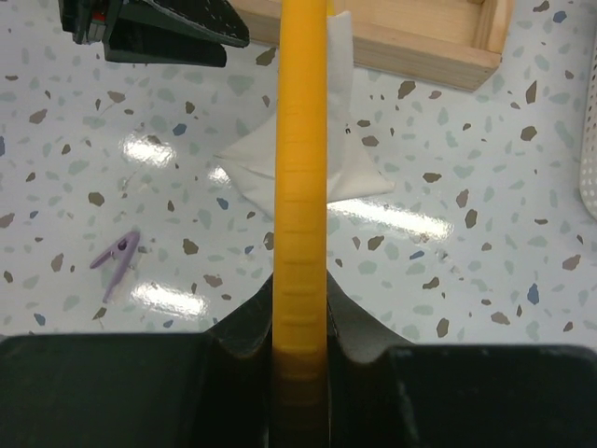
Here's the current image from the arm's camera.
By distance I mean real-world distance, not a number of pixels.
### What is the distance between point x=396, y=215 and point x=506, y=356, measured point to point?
~367 mm

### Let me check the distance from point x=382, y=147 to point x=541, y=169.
~173 mm

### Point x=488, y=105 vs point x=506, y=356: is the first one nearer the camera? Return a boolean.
false

